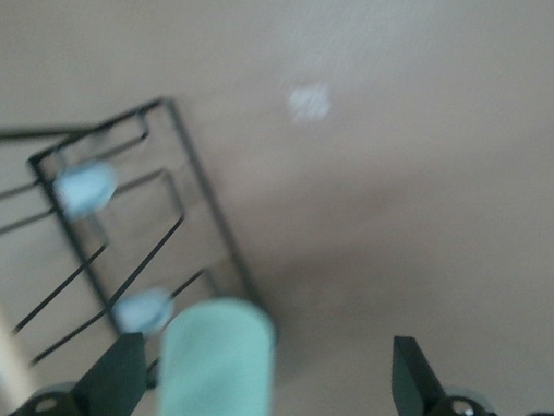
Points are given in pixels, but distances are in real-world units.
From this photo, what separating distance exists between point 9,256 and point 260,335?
254mm

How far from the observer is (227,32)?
1.051ft

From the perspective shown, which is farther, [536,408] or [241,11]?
[536,408]

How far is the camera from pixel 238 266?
36.3cm

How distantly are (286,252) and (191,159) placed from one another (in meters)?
0.109

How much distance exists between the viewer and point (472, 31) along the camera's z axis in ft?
0.972

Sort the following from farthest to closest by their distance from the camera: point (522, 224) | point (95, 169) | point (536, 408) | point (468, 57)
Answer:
point (536, 408) > point (522, 224) > point (468, 57) > point (95, 169)

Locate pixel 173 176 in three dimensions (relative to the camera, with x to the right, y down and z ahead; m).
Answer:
(-0.084, -0.026, 0.352)

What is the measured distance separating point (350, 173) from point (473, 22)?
143 millimetres

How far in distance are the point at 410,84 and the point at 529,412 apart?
30.1 centimetres

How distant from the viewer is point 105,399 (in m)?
0.123

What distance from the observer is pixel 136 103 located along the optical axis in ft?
1.122

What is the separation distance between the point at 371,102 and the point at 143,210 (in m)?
0.207

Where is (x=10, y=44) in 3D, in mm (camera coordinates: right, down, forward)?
(-214, -132, 344)

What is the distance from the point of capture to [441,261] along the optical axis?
0.339 m

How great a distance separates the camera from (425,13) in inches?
11.73

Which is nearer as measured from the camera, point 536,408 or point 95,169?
point 95,169

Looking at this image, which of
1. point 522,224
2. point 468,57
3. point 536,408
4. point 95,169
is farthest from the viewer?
point 536,408

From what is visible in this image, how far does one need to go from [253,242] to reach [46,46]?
0.229 meters

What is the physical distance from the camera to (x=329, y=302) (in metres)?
0.360

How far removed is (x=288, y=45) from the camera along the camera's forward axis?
1.039 feet

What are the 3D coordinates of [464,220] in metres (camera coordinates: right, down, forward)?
(0.149, 0.010, 0.329)

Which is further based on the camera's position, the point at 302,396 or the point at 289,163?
the point at 302,396
